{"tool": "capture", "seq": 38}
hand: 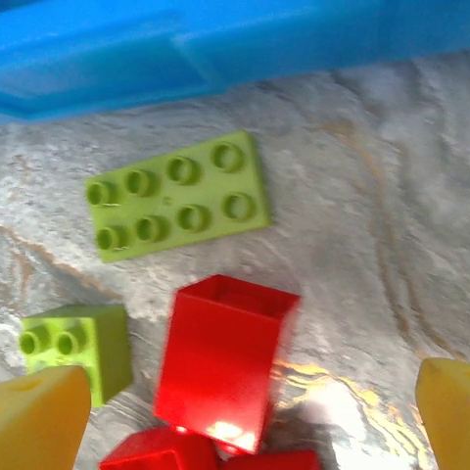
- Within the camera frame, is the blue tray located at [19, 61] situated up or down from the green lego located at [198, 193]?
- Up
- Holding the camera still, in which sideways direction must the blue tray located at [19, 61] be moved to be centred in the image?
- Right
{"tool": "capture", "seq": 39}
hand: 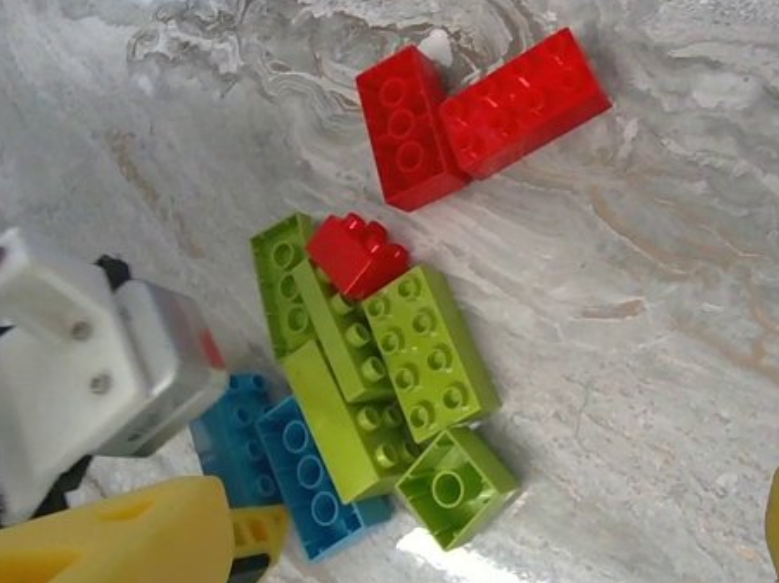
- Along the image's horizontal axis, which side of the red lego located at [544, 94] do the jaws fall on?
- Left
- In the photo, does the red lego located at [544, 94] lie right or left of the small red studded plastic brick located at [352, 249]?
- Right
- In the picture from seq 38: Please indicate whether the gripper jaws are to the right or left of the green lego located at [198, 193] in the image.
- Right
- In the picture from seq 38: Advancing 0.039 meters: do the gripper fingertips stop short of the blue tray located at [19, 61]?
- No
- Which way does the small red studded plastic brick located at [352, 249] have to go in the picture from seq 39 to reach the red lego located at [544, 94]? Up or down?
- Up
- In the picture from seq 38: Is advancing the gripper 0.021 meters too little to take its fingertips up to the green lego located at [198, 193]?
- Yes
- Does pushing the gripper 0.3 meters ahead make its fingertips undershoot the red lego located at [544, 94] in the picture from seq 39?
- No
